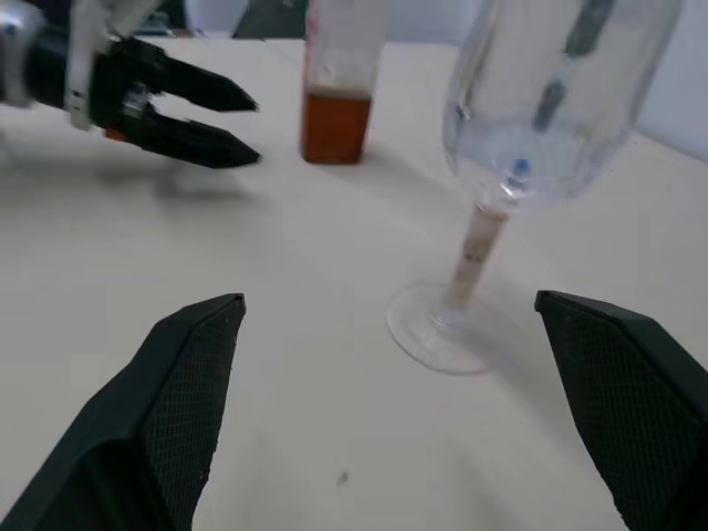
Prompt: 40 millimetres: is pixel column 624, row 480 farther than that from the camera? Reply YES or NO.
Response: YES

Prompt: 270 millimetres: is pixel column 466, row 115 farther than that from the camera? Reply YES or NO.
Response: NO

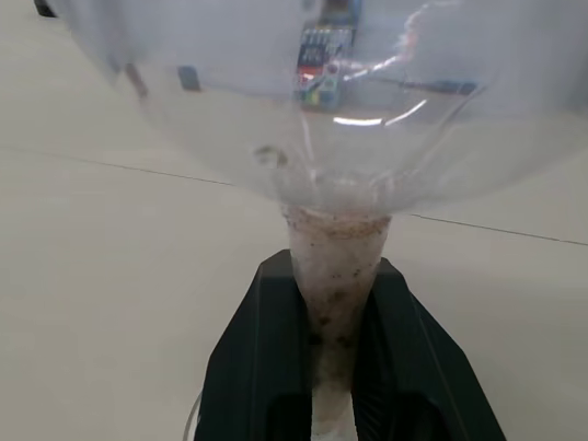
Prompt: 30 millimetres: is pixel column 273, row 318 farther than that from the camera? Reply YES or NO.
Response: YES

Prompt: 200 millimetres: is pixel column 267, row 271 farther than that from the camera? Reply YES or NO.
Response: NO

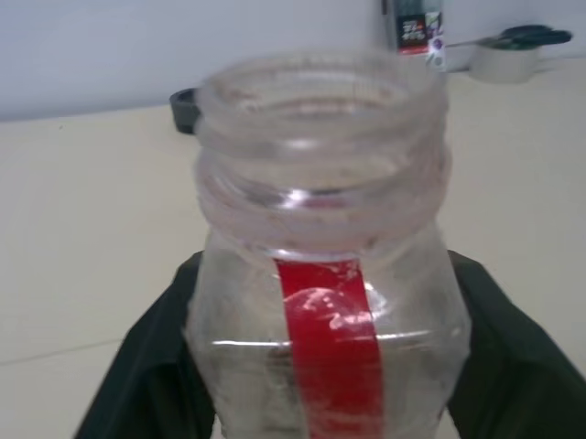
Prompt: 100 millimetres: is pixel column 444, row 397 farther than that from the camera? Reply YES or NO.
Response: NO

Prompt: 230 millimetres: is pixel column 441, row 64 farther than that from the camera? Reply YES or NO.
Response: YES

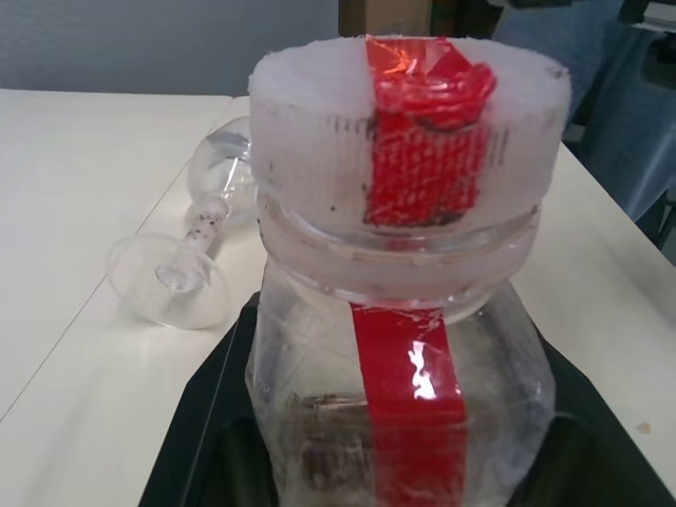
Prompt: 100 millimetres: is pixel column 418, row 145 farther than that from the camera? Reply YES or NO.
Response: NO

Prompt: 30 millimetres: is pixel column 208, row 414 farther than that from the camera? Reply YES or NO.
Response: YES

